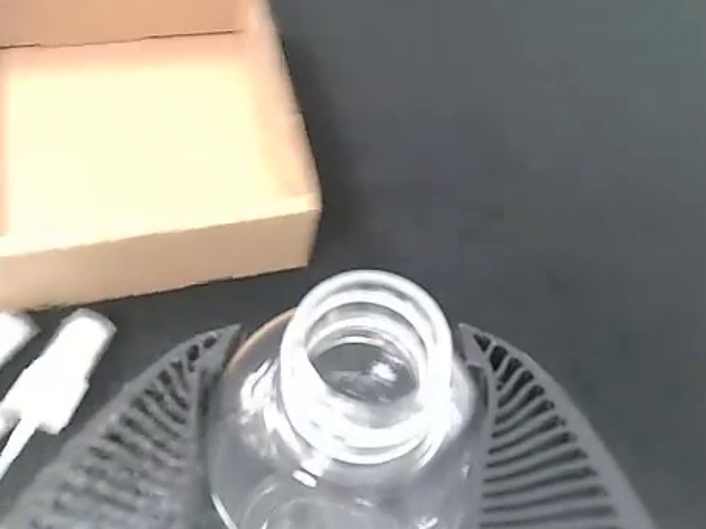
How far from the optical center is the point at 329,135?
0.33 meters

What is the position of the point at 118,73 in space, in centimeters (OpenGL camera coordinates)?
(-11.1, 9.0, -32.9)

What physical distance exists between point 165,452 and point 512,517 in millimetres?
46

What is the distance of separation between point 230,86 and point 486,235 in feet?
0.46

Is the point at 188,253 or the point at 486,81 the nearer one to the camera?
the point at 188,253

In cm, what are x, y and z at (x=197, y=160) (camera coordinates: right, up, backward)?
(-7.0, 4.7, -31.6)

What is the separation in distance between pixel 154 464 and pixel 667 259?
0.951ft

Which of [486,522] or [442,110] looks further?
[442,110]

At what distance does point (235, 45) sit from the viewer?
34.3 centimetres

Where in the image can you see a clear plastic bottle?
[349, 456]

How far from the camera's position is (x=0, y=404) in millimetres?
267

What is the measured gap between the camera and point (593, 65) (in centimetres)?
36.8

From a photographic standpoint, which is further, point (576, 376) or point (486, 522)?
point (576, 376)

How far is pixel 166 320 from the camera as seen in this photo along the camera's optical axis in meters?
0.29

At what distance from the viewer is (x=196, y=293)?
29.4 centimetres

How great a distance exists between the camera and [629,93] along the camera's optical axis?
36.3 cm

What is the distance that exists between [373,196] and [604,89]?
14.1 cm

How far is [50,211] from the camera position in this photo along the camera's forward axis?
0.975ft
